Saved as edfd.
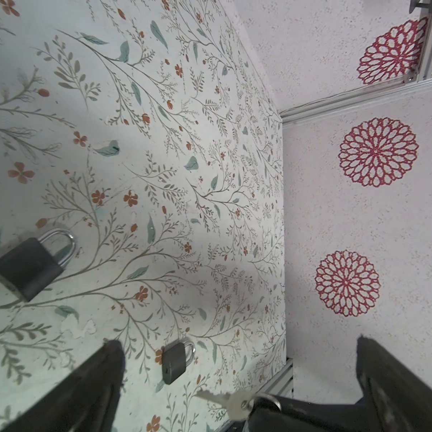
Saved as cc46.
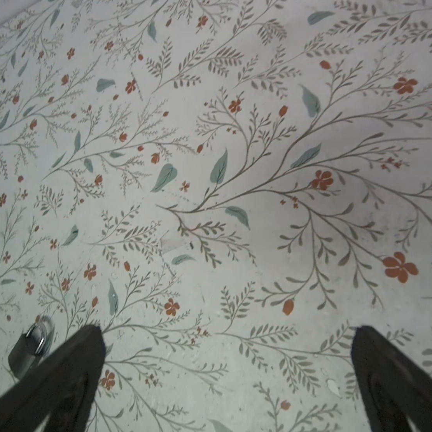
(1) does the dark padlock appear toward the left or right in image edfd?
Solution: left
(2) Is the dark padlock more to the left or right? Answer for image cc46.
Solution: left
